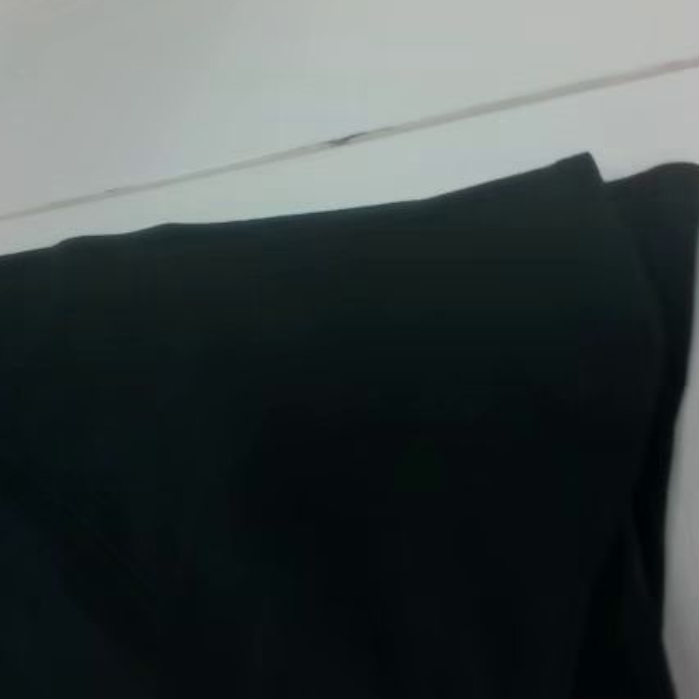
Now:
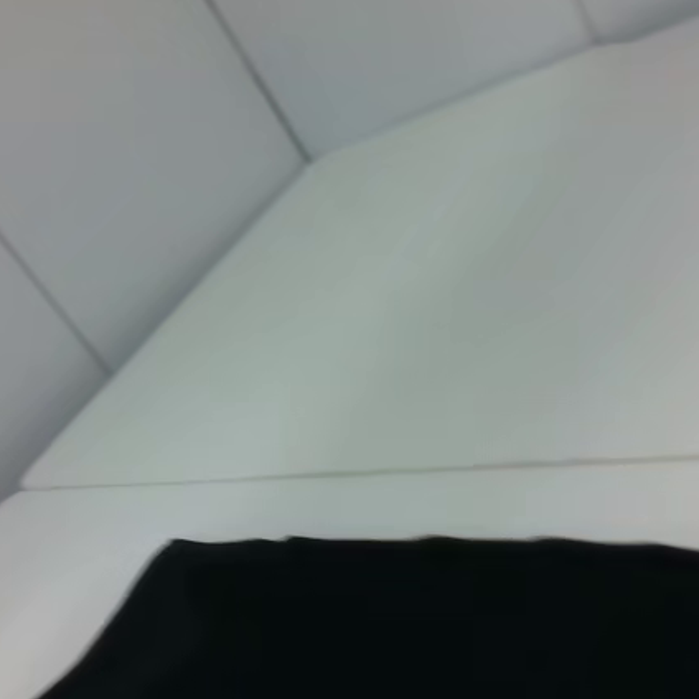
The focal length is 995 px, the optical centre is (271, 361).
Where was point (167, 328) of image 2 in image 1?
out of view
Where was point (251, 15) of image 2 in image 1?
out of view
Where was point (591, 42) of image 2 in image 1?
out of view
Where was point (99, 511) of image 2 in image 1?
out of view
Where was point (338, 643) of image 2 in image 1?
out of view
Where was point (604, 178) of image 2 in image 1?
out of view
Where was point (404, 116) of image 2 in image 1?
out of view
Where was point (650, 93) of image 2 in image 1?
out of view
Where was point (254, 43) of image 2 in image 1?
out of view
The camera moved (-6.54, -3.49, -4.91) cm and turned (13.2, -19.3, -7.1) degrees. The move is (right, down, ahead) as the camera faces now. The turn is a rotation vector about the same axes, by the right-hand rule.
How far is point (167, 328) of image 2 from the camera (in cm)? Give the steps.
In image 1: out of view, so can't triangulate
Depth by eye: about 105.3 cm
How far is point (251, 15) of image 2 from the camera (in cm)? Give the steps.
In image 1: out of view, so can't triangulate
Depth by eye: about 113.5 cm
